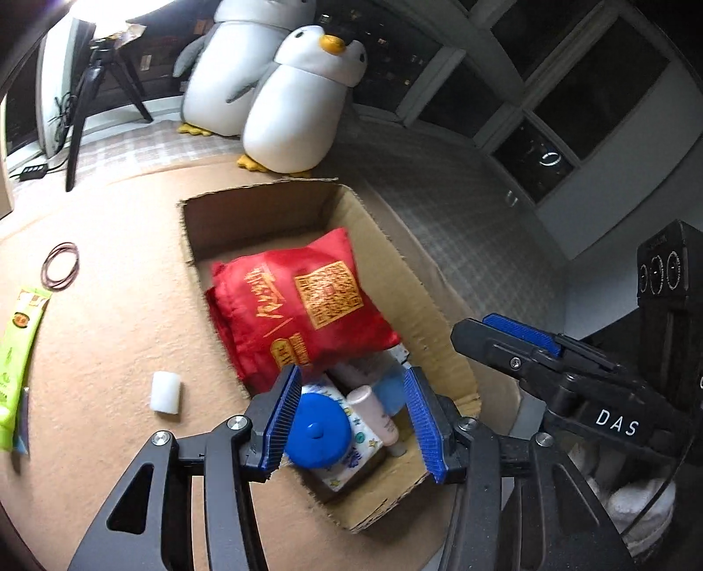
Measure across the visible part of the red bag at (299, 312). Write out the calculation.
Physical size ≈ 9.2 cm
Edges: (278, 249), (320, 371)
Apparent size = sqrt((320 - 278)^2 + (371 - 249)^2) = 129 px
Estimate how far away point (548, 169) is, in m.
0.981
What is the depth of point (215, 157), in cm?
30.0
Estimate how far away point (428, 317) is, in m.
0.246
